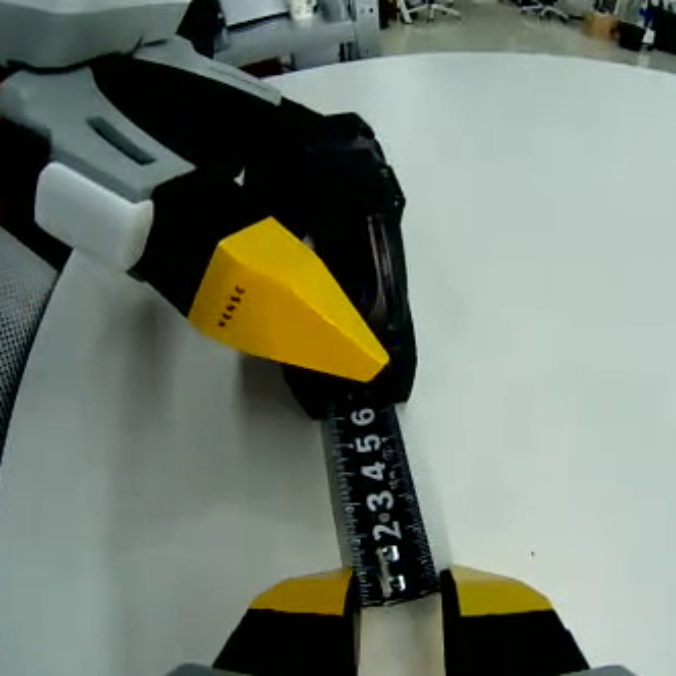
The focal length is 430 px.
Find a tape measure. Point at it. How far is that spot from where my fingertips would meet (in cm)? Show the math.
Where the fingertips would meet: pixel (402, 566), depth ≈ 12.5 cm
Tape measure: pixel (375, 499), depth ≈ 12.0 cm
Forward = object depth − fingertip depth = 12.0 − 12.5 = -0.5 cm
Right of the fingertips ≈ -0.8 cm
Down from the fingertips ≈ -2.4 cm
Distance = √(forward² + right² + down²) = √((-0.5)² + (-0.8)² + (-2.4)²) = 2.6 cm
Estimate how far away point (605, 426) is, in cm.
14.7
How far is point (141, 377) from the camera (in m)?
0.173
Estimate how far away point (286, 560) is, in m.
0.129
